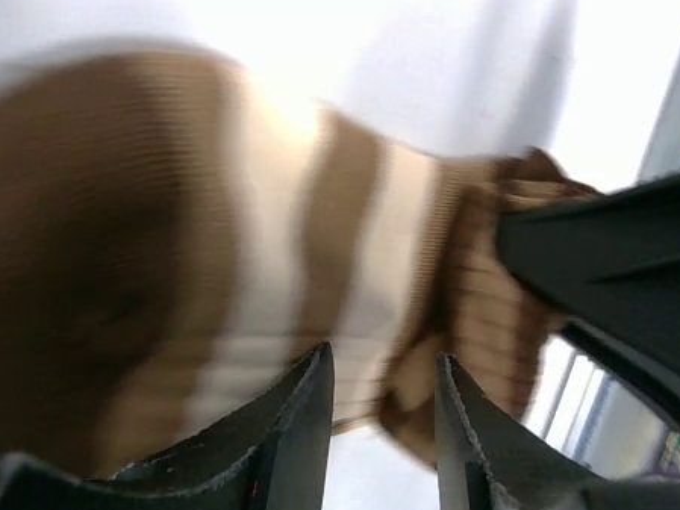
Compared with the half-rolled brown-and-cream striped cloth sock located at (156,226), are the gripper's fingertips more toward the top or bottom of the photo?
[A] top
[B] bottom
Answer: [B] bottom
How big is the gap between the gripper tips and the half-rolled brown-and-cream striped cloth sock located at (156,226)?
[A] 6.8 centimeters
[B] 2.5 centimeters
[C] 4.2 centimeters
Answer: [A] 6.8 centimeters
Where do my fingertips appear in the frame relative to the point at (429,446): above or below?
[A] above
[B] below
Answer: [A] above
